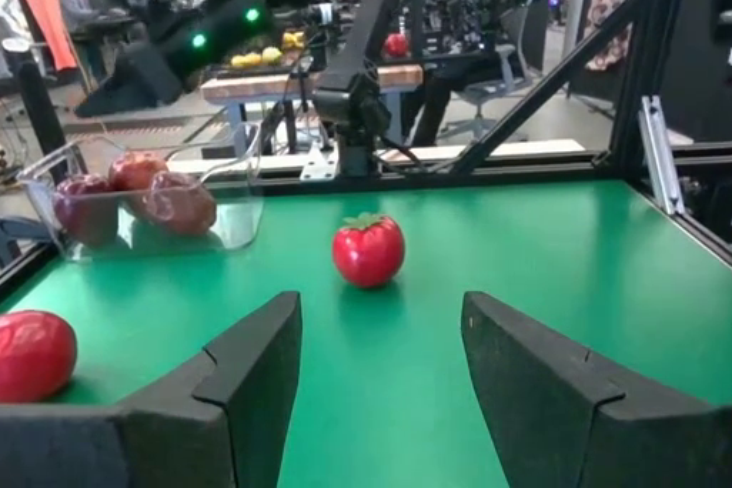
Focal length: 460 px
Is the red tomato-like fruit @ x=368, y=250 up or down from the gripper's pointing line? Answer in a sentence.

For pointing at the red tomato-like fruit @ x=368, y=250, the required vertical shift in gripper coordinates is down.

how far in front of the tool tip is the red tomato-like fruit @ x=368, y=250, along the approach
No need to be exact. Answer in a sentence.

Projected onto the approach axis, the distance from the fingertips to the red tomato-like fruit @ x=368, y=250 comes to 0.29 m.

